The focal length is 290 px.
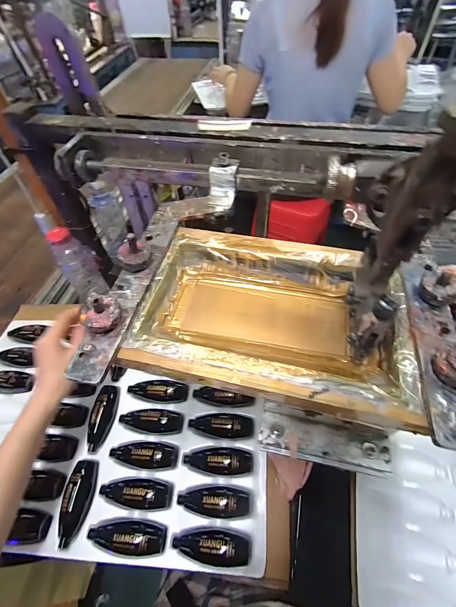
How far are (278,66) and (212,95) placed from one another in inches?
21.93

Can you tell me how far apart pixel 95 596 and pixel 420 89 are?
234.3 centimetres

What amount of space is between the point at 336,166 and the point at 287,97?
100.6 cm

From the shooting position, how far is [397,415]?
202mm

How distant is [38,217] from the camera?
0.532 metres

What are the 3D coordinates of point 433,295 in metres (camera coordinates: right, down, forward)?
(0.166, -0.006, 0.236)

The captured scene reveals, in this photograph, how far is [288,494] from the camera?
42.6 centimetres

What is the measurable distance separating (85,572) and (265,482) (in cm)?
98.6

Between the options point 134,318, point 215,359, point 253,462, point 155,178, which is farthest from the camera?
point 253,462

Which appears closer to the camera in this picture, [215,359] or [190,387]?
[215,359]

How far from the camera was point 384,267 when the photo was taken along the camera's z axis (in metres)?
0.200

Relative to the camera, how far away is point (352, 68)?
0.928 metres

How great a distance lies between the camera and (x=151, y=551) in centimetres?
38.4

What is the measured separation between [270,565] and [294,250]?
1.370ft

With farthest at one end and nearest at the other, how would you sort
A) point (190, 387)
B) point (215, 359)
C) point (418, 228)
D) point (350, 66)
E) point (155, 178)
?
point (350, 66) → point (190, 387) → point (155, 178) → point (215, 359) → point (418, 228)

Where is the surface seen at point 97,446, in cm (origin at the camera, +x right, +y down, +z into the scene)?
(-21.1, 23.2, 47.3)

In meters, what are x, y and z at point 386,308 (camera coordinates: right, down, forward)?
(0.102, 0.003, 0.187)

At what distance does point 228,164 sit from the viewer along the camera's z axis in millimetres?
336

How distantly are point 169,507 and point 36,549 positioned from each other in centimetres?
18.4

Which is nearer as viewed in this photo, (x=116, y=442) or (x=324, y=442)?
(x=324, y=442)

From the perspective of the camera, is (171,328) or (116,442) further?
(116,442)

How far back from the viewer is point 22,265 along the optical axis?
0.822 meters

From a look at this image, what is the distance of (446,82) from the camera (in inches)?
53.82
